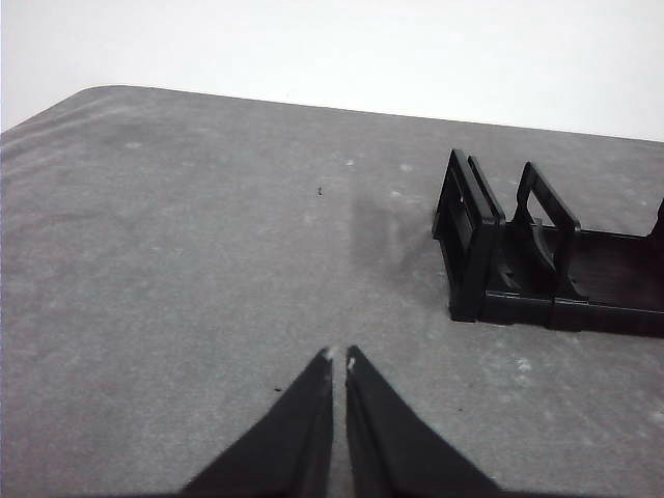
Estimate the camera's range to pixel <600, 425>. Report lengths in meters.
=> 0.260 meters
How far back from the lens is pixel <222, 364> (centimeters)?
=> 27.1 centimeters
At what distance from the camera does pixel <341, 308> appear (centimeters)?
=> 32.4 centimeters
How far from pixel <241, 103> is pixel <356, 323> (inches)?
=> 19.3 inches
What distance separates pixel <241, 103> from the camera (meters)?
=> 0.695 meters
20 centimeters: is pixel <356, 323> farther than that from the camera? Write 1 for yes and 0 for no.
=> 1
